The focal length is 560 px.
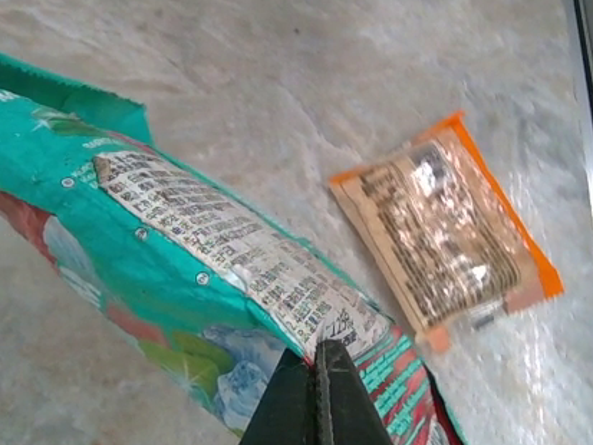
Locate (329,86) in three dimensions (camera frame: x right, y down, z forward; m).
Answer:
(0.018, -0.075, 0.307)

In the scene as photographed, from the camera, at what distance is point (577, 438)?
248 millimetres

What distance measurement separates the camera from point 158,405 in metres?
0.26

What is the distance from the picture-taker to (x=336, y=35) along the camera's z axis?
318 millimetres

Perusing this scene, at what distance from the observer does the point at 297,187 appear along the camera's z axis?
28.8cm

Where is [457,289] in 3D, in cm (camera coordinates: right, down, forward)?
(7.3, 3.0, 25.6)

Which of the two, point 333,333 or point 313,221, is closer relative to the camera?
point 333,333

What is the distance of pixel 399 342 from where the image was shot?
0.12 m

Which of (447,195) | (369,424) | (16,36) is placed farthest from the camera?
(16,36)

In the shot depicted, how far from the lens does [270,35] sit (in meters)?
0.32

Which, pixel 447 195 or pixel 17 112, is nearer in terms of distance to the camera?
pixel 17 112

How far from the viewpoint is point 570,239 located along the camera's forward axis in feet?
0.91

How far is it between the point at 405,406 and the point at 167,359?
4.7 cm

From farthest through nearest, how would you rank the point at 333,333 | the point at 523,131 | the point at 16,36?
the point at 16,36 → the point at 523,131 → the point at 333,333

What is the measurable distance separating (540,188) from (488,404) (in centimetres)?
11.1

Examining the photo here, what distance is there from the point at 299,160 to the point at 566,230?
0.14 meters

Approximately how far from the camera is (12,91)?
0.390 feet

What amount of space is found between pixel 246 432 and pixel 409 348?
6.2 centimetres

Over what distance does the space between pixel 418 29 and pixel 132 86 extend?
166mm

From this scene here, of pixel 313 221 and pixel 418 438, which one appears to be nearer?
pixel 418 438

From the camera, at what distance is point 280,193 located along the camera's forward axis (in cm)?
28.7

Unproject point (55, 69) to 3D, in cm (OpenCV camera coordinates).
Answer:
(-13.5, -8.6, 31.2)

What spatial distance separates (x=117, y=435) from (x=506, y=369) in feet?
0.57
